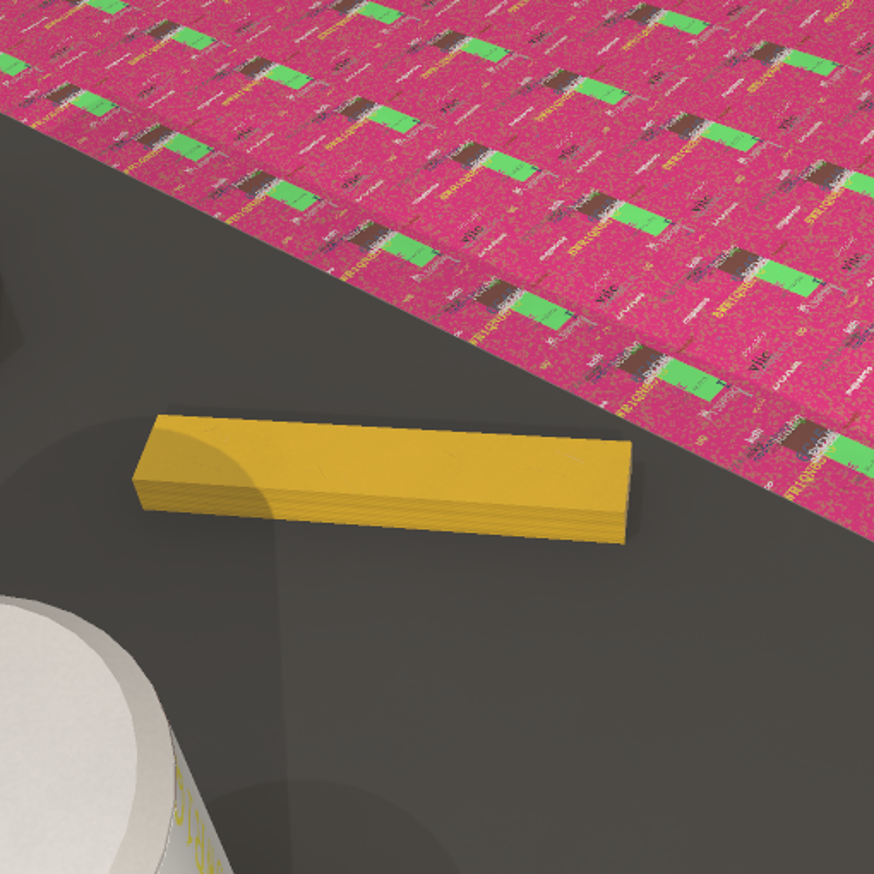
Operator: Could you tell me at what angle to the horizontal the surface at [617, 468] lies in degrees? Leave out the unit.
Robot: 0
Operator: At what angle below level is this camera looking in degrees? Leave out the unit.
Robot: 46
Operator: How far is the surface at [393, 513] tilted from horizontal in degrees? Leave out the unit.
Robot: 90
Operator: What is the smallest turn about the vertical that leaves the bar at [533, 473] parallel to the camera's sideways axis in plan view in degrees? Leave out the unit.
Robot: 9
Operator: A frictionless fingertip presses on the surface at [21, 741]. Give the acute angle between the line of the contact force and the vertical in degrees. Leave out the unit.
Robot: 0
